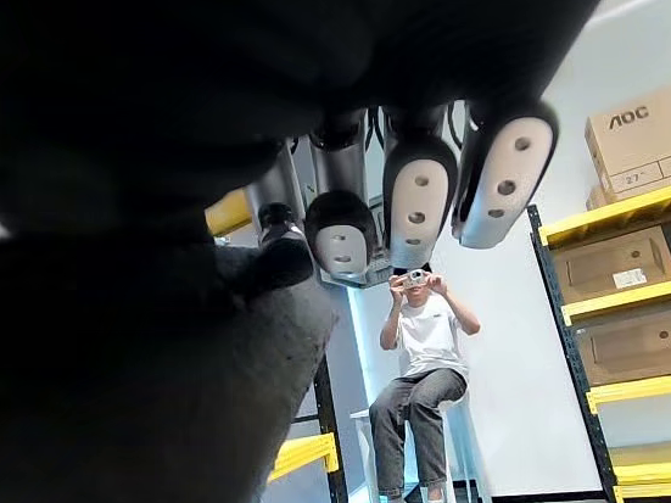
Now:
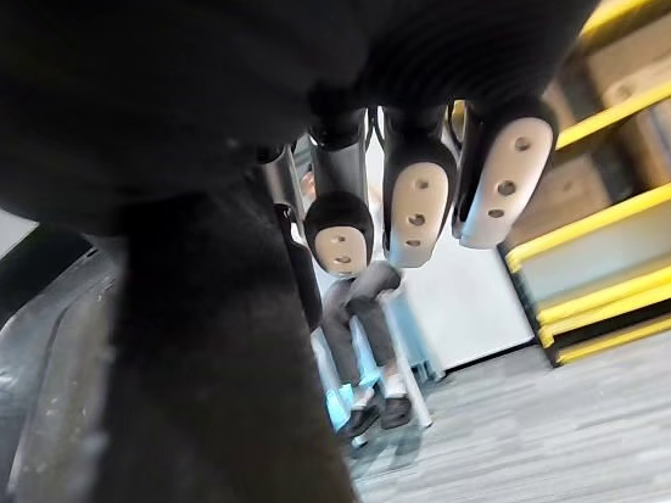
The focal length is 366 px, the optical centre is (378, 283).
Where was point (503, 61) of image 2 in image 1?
on the gripper
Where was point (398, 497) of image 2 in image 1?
out of view
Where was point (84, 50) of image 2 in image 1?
out of view
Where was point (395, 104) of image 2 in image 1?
on the gripper
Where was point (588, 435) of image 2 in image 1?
out of view
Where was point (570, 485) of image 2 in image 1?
out of view
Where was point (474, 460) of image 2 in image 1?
out of view
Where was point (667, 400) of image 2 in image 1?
out of view
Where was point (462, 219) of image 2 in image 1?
on the gripper
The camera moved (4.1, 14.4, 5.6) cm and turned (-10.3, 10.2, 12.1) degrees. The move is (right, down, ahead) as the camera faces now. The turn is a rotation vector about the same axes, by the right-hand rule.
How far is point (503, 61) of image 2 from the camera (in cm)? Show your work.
Same point in image 1: it moves with the camera, so can't triangulate
Estimated depth ≈ 6.3 cm
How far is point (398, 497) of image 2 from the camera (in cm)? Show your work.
Same point in image 1: out of view, so can't triangulate
Estimated depth ≈ 120.9 cm
